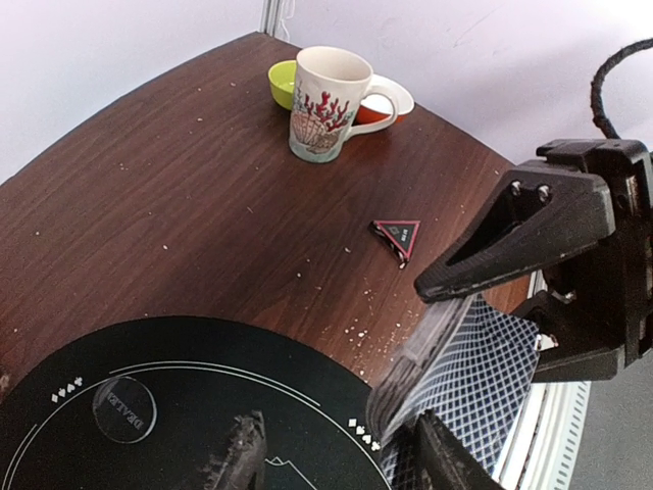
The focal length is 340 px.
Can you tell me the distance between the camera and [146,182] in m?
0.380

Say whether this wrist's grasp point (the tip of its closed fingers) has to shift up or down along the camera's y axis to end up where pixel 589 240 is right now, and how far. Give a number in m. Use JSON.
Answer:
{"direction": "up", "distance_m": 0.057}

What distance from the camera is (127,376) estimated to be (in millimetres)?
263

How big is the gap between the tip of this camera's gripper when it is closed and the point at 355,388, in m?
0.233

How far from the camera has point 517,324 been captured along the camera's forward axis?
0.431 ft

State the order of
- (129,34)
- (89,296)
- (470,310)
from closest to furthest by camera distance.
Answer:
(470,310) → (89,296) → (129,34)

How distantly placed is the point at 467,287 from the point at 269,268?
0.272 m

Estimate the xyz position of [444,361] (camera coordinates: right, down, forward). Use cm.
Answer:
(3.4, 3.3, 10.0)

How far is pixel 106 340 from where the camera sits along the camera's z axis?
274mm

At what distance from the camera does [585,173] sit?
0.107 meters

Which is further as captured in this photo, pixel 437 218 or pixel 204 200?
pixel 437 218

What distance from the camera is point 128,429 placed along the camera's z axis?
23.6 centimetres

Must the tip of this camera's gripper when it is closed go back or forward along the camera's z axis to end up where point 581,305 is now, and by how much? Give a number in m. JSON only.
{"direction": "forward", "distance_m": 0.047}

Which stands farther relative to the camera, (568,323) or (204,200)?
(204,200)

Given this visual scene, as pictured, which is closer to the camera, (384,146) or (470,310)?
(470,310)

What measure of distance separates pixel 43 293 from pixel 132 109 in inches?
12.48

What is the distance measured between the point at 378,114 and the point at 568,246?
42.3cm

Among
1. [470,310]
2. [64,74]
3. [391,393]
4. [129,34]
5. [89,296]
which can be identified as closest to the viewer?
[391,393]

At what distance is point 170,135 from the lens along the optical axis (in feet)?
1.412

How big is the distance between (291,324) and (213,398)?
0.348 feet

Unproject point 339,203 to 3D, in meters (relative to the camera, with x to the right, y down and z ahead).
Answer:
(0.003, -0.065, 0.430)

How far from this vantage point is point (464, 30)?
0.516 metres

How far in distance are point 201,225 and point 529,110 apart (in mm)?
605

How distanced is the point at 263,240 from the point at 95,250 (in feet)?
0.646

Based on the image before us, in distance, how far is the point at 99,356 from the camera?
0.867 feet

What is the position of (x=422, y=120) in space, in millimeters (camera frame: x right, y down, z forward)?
(158, -246, 584)

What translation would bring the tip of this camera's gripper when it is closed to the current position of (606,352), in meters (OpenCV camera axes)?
(0.112, -0.012, 0.016)
